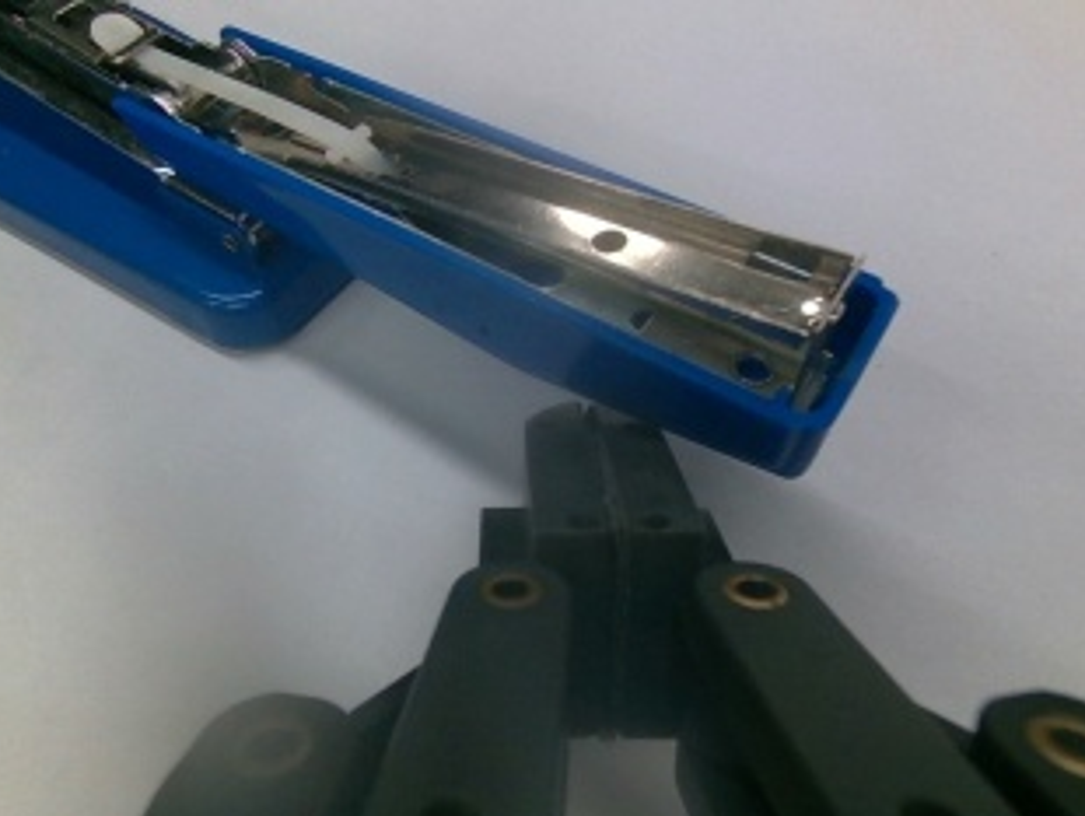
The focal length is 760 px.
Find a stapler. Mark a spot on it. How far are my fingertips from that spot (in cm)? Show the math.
Where the fingertips would meet: at (576, 463), depth ≈ 11.2 cm
Stapler: at (225, 173), depth ≈ 11.3 cm
Forward = object depth - fingertip depth = 11.3 - 11.2 = 0.1 cm
Right of the fingertips ≈ -5.2 cm
Down from the fingertips ≈ -4.3 cm
Straight-line distance = √(forward² + right² + down²) = √(0.1² + (-5.2)² + (-4.3)²) = 6.7 cm
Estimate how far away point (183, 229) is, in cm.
12.8
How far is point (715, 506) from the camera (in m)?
0.11
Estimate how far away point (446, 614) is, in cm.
6.6
